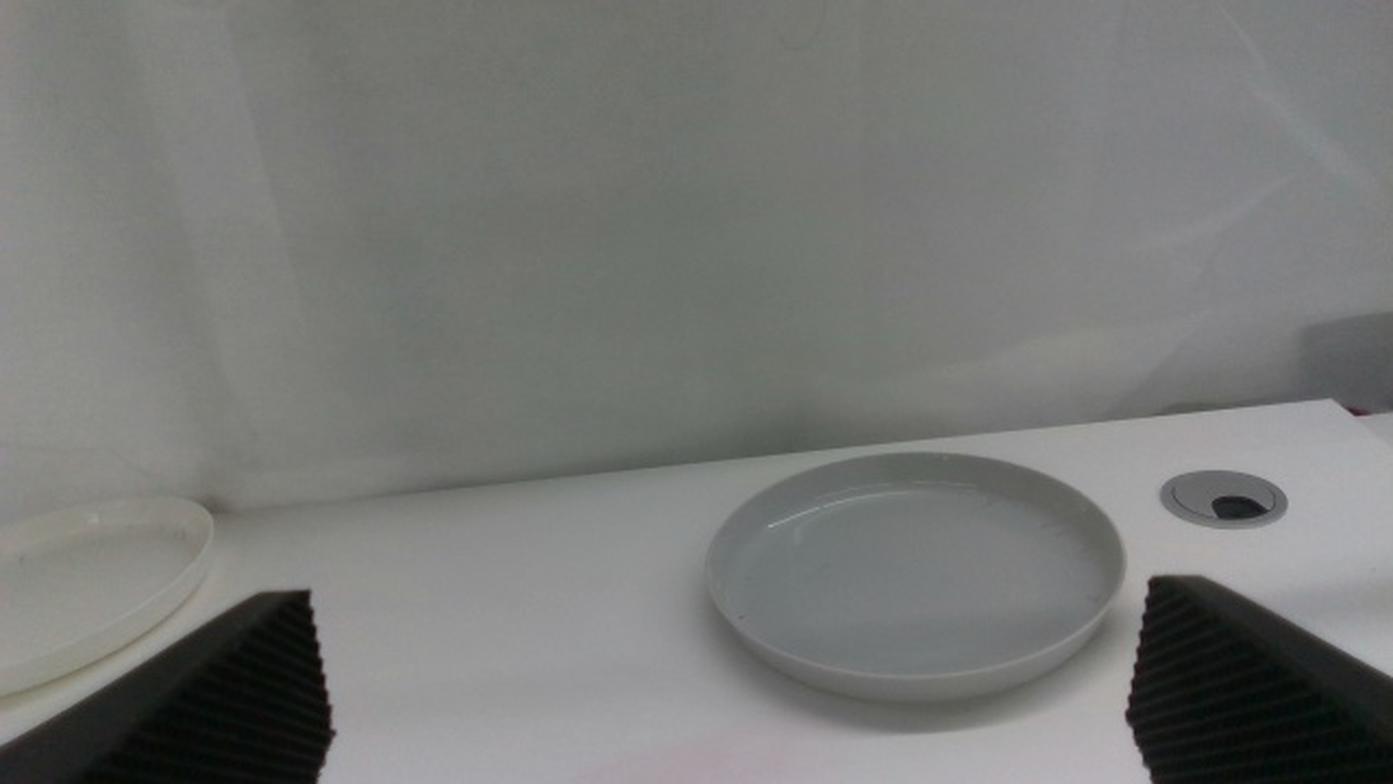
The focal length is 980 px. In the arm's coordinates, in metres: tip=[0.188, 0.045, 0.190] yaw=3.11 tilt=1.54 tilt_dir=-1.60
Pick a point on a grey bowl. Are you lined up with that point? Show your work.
Grey bowl: at (919, 571)
Spot straight below the gripper: below the image
Gap right in the image: about 0.080 m
Gap up in the image: about 0.300 m
Image right, in the arm's axes = (cos(yaw), sin(yaw)) = (cos(3.11), sin(3.11)) = (-1.000, 0.032)
Image up, in the arm's axes = (-sin(yaw), cos(yaw)) = (-0.032, -1.000)
Move = gap right * image right + gap up * image up = 0.080 * (-1.000, 0.032) + 0.300 * (-0.032, -1.000) = (-0.090, -0.297) m
New position = tip + move = (0.188, 0.045) + (-0.090, -0.297) = (0.098, -0.252) m
Length of the move = sqrt((-0.090)^2 + (-0.297)^2) = 0.310 m
Lined up (within 0.02 m)? 0.310 >= 0.02, so no
